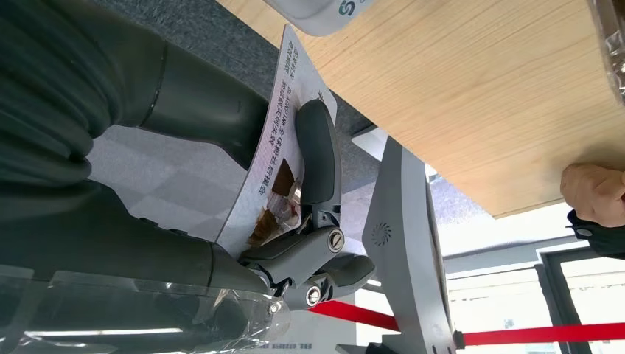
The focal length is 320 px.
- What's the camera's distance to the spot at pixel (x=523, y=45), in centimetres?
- roughly 22.6 cm
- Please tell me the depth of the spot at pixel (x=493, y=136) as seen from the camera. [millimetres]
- roughly 317 mm
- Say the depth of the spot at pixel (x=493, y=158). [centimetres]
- roughly 35.2 cm
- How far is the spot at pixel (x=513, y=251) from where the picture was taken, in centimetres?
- roughly 330.3 cm
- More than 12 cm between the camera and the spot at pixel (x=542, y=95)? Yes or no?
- yes
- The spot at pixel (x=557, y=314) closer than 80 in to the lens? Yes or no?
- no
